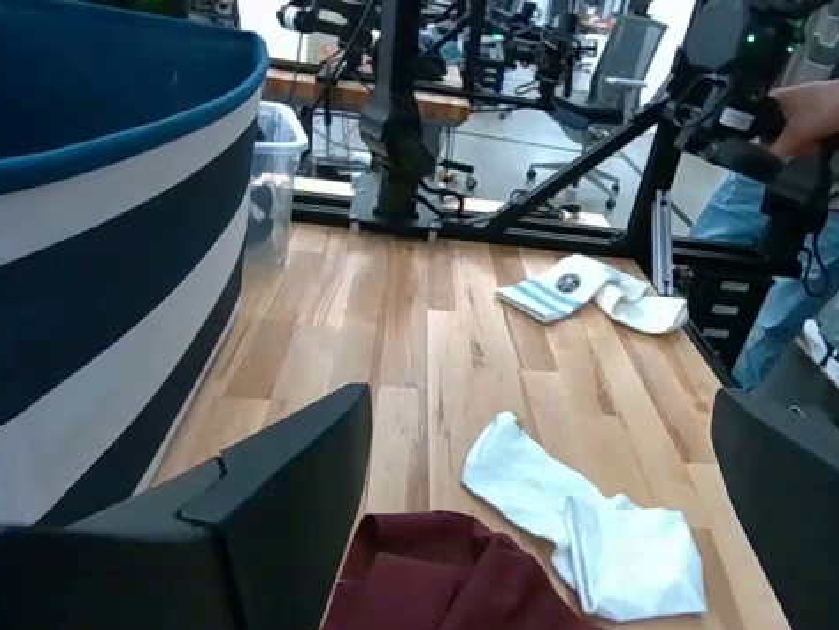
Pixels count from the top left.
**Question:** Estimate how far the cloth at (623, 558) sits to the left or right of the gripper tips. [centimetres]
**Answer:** 8.2 centimetres to the right.

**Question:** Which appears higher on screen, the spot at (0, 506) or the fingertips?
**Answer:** The fingertips.

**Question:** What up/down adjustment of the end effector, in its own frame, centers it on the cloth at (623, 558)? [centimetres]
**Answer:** 23.8 centimetres down.

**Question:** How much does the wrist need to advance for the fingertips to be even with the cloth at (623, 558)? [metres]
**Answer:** Approximately 0.228 metres.

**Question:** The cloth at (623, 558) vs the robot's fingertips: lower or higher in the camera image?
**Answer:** Lower.

